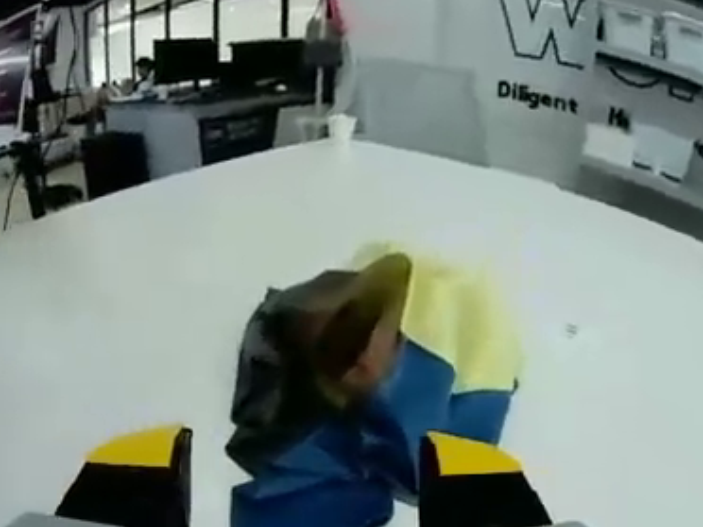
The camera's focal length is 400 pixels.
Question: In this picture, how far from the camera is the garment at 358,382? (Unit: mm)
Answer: 219

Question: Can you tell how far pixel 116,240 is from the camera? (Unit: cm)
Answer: 45.2

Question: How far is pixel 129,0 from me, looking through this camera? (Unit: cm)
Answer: 418.8

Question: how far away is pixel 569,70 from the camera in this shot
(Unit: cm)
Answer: 197.1

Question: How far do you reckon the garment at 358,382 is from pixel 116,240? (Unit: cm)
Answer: 39.7

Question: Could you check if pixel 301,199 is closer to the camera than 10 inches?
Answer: Nope.

